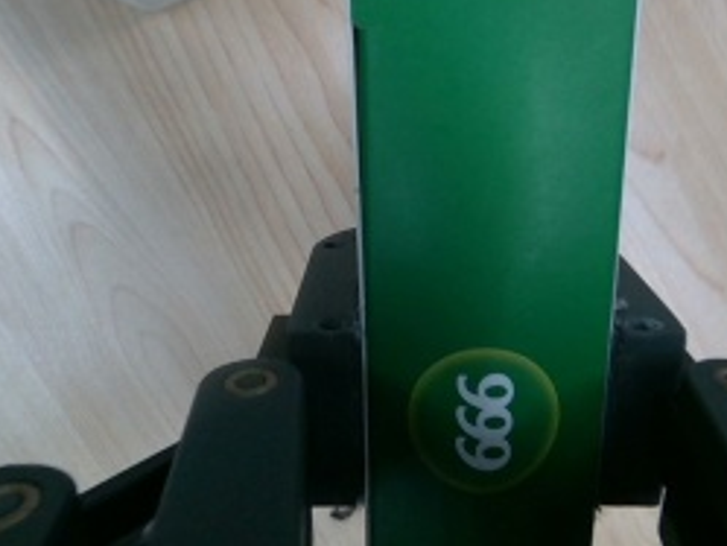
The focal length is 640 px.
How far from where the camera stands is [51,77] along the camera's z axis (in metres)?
0.249

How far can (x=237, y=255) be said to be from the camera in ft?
0.859

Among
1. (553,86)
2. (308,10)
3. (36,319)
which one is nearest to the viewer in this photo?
(553,86)

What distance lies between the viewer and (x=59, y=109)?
25.1cm

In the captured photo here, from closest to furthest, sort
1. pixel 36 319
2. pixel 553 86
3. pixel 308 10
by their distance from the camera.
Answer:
pixel 553 86 → pixel 308 10 → pixel 36 319

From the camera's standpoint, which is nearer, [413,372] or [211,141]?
[413,372]

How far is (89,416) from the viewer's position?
0.274 metres

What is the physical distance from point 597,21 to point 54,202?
0.800 ft

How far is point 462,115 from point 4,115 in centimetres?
24.2

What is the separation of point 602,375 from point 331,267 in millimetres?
47

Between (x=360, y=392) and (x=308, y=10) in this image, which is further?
(x=308, y=10)

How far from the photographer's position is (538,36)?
62 millimetres

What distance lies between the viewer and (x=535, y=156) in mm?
66

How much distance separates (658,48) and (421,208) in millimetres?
229

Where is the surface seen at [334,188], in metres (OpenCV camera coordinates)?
(-0.011, -0.034, 0.257)

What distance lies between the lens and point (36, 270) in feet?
0.861

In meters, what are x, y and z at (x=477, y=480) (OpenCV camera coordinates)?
(0.014, 0.025, 0.077)

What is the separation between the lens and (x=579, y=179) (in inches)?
2.62

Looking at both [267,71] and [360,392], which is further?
[267,71]

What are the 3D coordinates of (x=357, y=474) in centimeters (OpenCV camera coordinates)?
(-0.1, 2.6, 8.3)

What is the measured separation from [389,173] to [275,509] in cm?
3.5

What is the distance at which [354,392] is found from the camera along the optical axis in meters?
0.081
